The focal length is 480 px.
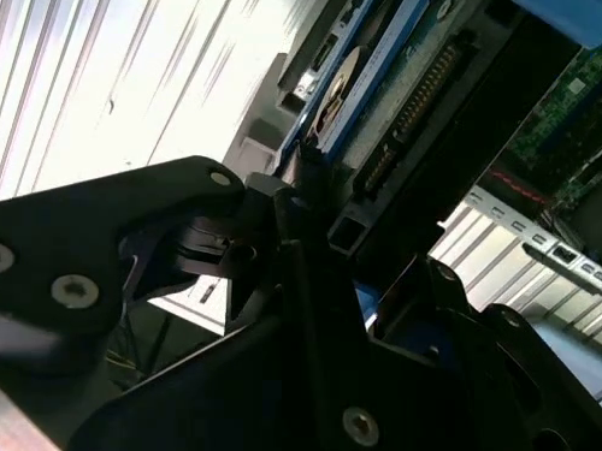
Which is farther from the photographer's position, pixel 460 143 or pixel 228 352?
pixel 460 143

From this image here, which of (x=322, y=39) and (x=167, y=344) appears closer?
(x=322, y=39)

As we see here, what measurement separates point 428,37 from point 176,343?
1.77 m

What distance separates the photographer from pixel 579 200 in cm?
51.5

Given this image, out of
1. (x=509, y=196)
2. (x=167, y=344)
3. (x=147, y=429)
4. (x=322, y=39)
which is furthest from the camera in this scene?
(x=167, y=344)

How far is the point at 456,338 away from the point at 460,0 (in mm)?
79

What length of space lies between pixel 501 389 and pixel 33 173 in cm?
59.0

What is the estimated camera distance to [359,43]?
19.0cm

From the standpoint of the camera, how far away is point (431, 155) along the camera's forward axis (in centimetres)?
11.5

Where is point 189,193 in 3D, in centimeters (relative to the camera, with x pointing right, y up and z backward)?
(-2.4, 0.7, -10.5)

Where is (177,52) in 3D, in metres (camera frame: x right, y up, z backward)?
(-0.122, 0.172, -0.475)

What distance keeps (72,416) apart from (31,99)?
53.4 centimetres

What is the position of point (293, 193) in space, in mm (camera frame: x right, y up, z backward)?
(-2, 9, -125)

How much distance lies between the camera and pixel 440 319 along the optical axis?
108 mm

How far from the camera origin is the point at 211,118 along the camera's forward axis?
0.51m

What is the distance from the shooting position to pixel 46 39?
18.73 inches

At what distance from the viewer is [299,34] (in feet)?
1.05

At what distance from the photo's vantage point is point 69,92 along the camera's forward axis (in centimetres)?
50.3

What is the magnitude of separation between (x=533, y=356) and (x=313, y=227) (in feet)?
0.20

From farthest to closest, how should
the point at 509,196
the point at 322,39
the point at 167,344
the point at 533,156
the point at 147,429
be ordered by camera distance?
the point at 167,344
the point at 533,156
the point at 509,196
the point at 322,39
the point at 147,429

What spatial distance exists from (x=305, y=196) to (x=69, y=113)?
18.69 inches

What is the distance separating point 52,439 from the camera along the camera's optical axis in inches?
2.48

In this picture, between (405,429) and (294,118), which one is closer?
(405,429)
